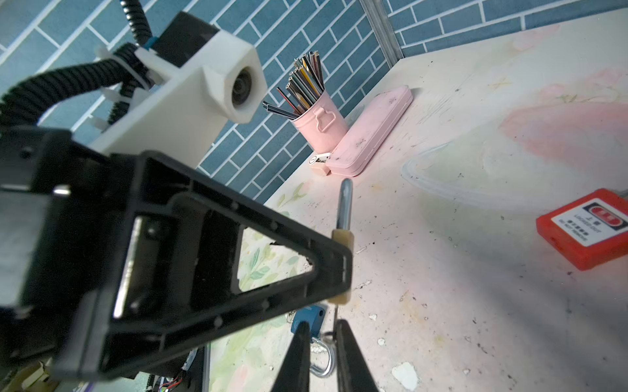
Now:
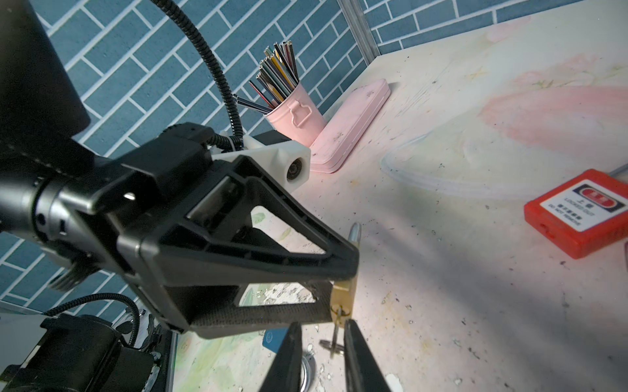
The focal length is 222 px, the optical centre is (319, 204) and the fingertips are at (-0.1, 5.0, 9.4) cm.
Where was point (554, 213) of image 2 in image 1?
[563, 228]
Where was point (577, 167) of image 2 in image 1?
[591, 184]
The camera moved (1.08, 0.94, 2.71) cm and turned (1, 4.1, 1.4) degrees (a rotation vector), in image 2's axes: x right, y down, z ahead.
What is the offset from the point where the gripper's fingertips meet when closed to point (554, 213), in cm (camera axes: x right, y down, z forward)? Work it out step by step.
Match in image 1: (563, 228)
Lens distortion: small
Without the rotation = (563, 228) rotated by (-1, -4.1, -1.4) degrees = (531, 225)
Parallax in x = 531 - 554 = -23 px
Pixels from centre = 531 - 319 = 212 px
Depth = (focal length * move right - pixels from centre * move ahead) / parallax = (222 * 1.08 - 212 * 2.71) / (-23) = (239.76 - 574.52) / (-23) = -334.76 / (-23) = 14.6 cm
Right of the camera = (x - centre x) * depth / focal length = (554 - 319) * 14.6 / 222 = 15.5 cm
Down from the camera = (y - centre y) * depth / focal length = (213 - 204) * 14.6 / 222 = 0.6 cm
From the fingertips = (right, down, depth) - fingertips = (15.5, 0.6, 14.6) - (-0.1, 5.0, 9.4) = (15.6, -4.4, 5.2) cm
If I closed now, would that point be between the fingertips? no
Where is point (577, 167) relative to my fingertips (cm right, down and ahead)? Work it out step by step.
Match in image 1: (591, 184)
Lens distortion: small
Without the rotation = (591, 184) rotated by (-1, -4.1, -1.4) degrees = (554, 183)
Parallax in x = 554 - 577 = -23 px
Pixels from centre = 554 - 319 = 235 px
Depth = (focal length * move right - pixels from centre * move ahead) / parallax = (222 * 1.08 - 235 * 2.71) / (-23) = (239.76 - 636.85) / (-23) = -397.09 / (-23) = 17.3 cm
Right of the camera = (x - centre x) * depth / focal length = (577 - 319) * 17.3 / 222 = 20.1 cm
Down from the camera = (y - centre y) * depth / focal length = (167 - 204) * 17.3 / 222 = -2.9 cm
From the fingertips = (right, down, depth) - fingertips = (20.1, -2.9, 17.3) - (-0.1, 5.0, 9.4) = (20.2, -7.9, 7.9) cm
If I closed now, would that point be between the fingertips? no
